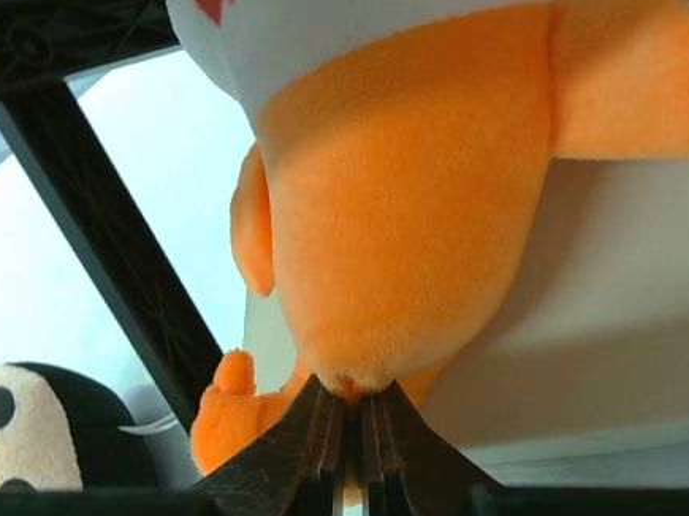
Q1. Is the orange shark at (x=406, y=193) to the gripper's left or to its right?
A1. right

